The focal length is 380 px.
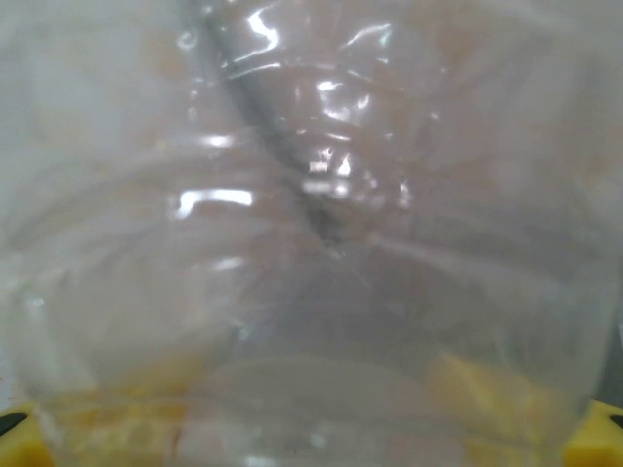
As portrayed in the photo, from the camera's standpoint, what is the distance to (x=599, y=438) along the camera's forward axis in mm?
59

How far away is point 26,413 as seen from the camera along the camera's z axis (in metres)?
0.064

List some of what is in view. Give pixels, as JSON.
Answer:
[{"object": "see-through bottle", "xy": [311, 243]}]

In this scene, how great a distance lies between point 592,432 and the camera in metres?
0.060
